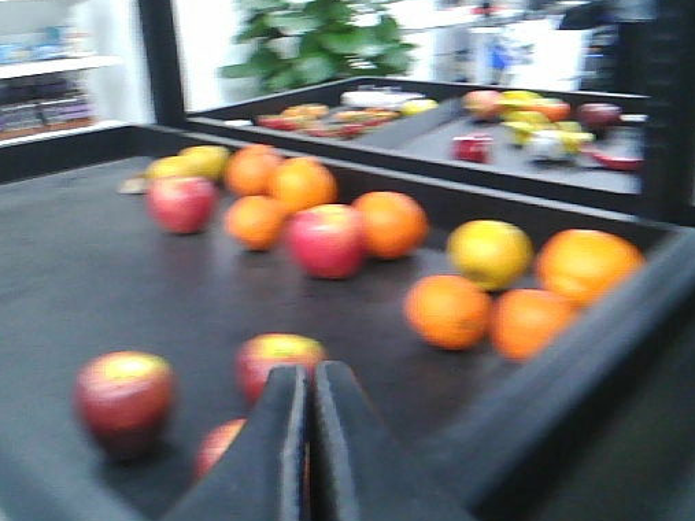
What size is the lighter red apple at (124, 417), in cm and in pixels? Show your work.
True size ≈ 8.2 cm
Opposite edges: (124, 351), (124, 459)
Size in the image = 459 − 351 = 108 px
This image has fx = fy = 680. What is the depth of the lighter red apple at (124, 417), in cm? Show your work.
Depth = focal length × true size / size in the image = 680 × 8.2 / 108 = 51.6 cm
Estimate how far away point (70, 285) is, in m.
0.87
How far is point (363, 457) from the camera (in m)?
0.09
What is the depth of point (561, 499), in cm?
47.5
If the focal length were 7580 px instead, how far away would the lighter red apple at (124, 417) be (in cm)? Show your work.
Depth = focal length × true size / size in the image = 7580 × 8.2 / 108 = 575.5 cm
